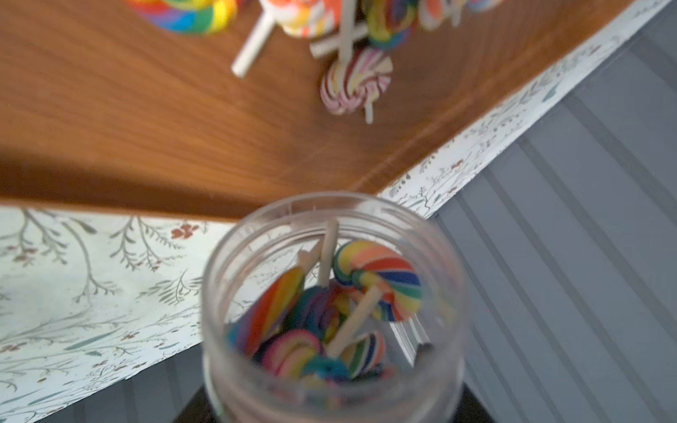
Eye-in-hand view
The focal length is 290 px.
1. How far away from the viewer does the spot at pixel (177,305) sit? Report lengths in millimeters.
Roughly 243 mm
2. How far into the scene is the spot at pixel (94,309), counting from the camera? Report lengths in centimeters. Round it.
Roughly 18 cm
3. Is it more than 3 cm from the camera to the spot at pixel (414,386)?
Yes
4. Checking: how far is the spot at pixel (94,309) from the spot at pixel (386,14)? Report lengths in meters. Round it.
Roughly 0.22 m
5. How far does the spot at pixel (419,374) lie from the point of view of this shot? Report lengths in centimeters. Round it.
Roughly 6 cm
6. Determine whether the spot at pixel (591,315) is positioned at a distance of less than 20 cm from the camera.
No
